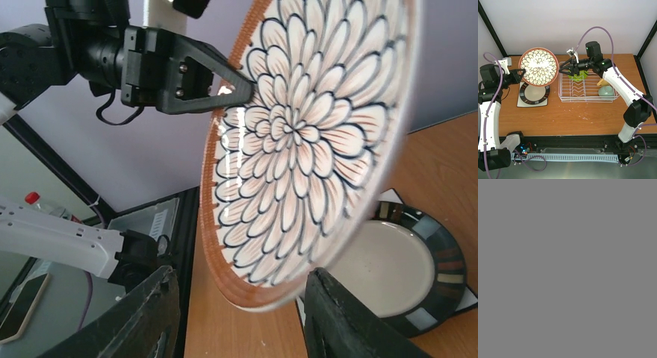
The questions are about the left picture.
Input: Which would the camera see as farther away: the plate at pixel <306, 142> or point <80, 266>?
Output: Point <80, 266>.
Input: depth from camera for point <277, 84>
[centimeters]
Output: 21.1 centimeters.
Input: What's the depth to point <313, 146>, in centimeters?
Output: 16.2 centimeters.
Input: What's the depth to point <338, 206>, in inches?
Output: 5.1 inches.
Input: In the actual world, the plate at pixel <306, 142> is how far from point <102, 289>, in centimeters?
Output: 64.0 centimeters.
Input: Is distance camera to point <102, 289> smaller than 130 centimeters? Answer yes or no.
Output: Yes.
